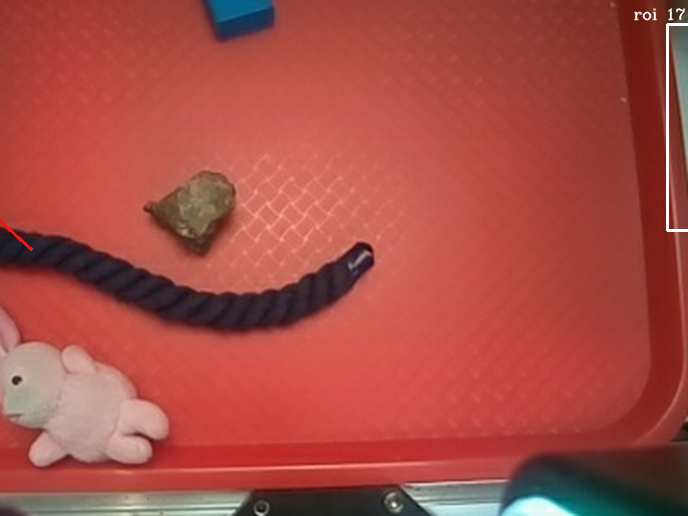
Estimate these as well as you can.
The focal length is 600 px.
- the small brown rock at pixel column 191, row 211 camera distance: 27 centimetres
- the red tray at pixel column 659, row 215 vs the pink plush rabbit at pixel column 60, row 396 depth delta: 6 centimetres
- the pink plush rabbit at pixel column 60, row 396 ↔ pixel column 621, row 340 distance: 27 centimetres
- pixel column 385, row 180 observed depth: 31 centimetres
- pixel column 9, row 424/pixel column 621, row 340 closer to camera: pixel column 9, row 424
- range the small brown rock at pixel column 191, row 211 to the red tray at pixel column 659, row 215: 23 centimetres
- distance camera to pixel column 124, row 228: 29 centimetres
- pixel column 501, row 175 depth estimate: 31 centimetres
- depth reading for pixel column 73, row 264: 27 centimetres
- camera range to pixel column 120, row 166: 29 centimetres
